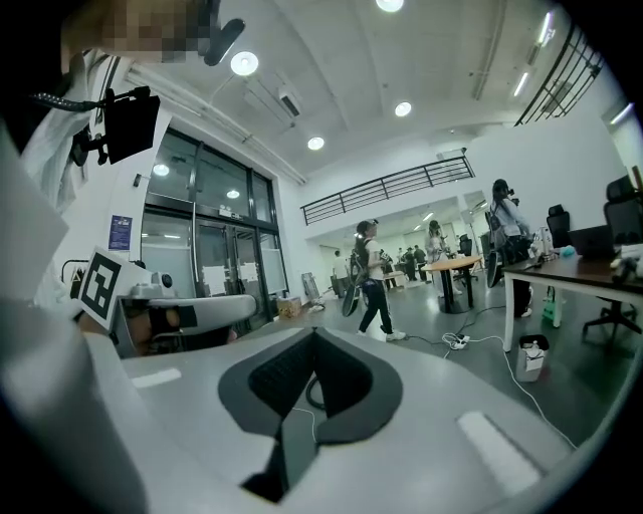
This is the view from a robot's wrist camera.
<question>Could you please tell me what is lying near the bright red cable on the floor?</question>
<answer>The cable on the floor is white, not red.</answer>
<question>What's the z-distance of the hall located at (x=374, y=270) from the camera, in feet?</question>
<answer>roughly 5.7 feet</answer>
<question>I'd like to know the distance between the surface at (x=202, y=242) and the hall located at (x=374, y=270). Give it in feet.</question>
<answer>roughly 10.2 feet</answer>
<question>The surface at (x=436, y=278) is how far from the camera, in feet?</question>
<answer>roughly 9.1 feet</answer>
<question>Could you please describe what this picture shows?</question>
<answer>A wide-angle view of a bright, white-walled indoor space with several people, tables, office chairs, glass doors and a railing higher up, with part of a gripper in the foreground.</answer>
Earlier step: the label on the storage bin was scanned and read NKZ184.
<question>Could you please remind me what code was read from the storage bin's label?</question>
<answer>The code read from the storage bin's label was NKZ184.</answer>
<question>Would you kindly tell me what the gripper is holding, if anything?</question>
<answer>Nothing that can be seen.</answer>
